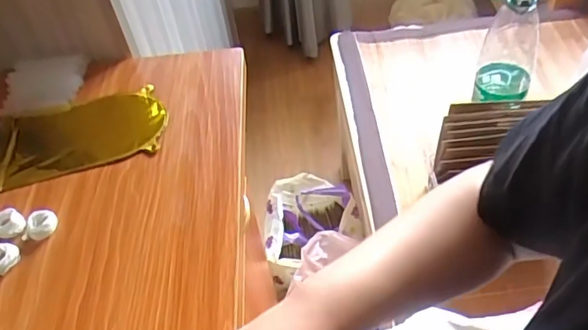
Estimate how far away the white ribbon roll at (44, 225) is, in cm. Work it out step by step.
Edge pixels: (26, 225), (58, 225)
True size ≈ 2.9 cm
Apparent size = 58 − 26 = 32 px
Focal length ≈ 520 px
Depth = focal length × true size ÷ apparent size = 520 × 2.9 ÷ 32 = 47.1 cm
